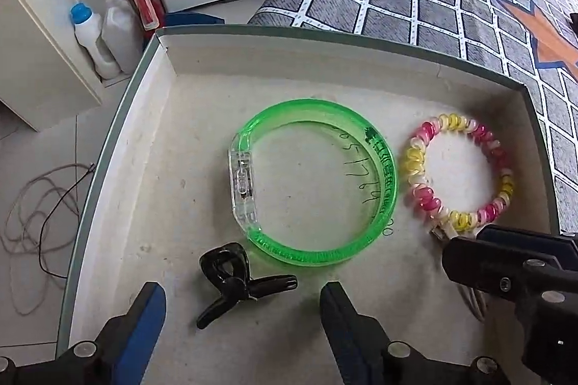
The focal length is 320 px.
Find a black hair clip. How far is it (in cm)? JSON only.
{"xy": [233, 284], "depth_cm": 11.6}
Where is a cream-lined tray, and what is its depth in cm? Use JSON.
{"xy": [187, 143], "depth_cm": 15.8}
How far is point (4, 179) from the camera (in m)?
0.858
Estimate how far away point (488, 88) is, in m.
0.126
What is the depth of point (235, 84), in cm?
16.5
